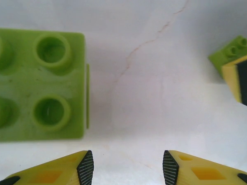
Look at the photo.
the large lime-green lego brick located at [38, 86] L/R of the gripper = left
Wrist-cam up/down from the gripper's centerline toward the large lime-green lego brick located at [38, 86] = up
